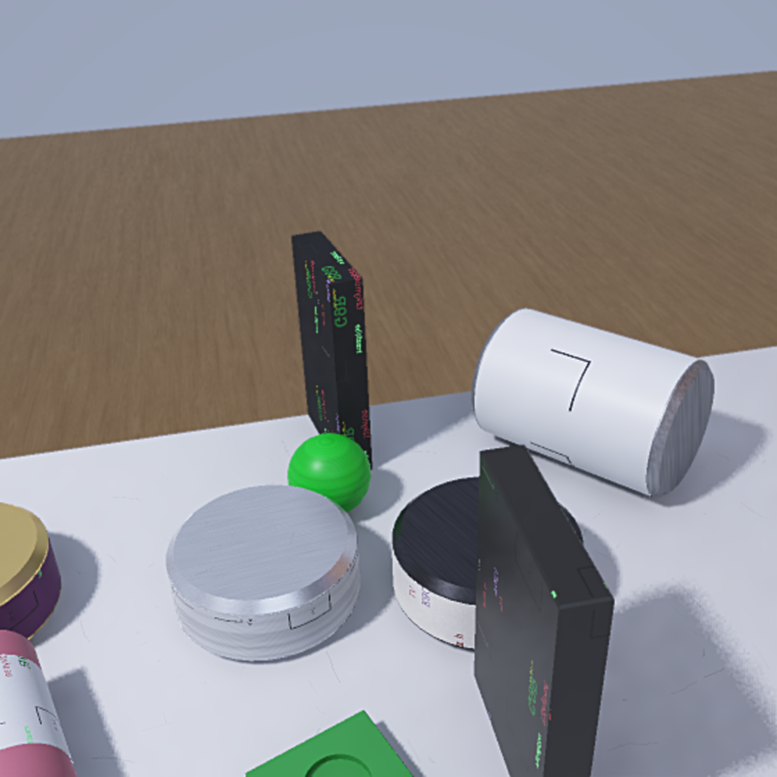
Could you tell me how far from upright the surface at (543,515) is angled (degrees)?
90 degrees.
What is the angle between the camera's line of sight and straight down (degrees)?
59 degrees.
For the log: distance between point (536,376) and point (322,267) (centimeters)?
12.3 cm.
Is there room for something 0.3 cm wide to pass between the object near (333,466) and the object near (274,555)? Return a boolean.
True
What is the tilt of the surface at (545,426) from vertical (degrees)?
1 degree.
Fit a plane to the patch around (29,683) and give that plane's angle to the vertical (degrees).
40 degrees.
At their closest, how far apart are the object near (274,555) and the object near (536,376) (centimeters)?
10.6 cm.
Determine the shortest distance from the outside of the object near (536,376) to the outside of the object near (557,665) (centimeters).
11.8 cm.
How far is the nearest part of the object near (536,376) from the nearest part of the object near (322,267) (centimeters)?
5.8 cm.
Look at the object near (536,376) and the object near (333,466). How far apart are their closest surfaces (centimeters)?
6.9 cm.
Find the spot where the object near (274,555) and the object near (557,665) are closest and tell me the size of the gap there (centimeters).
6.1 cm.
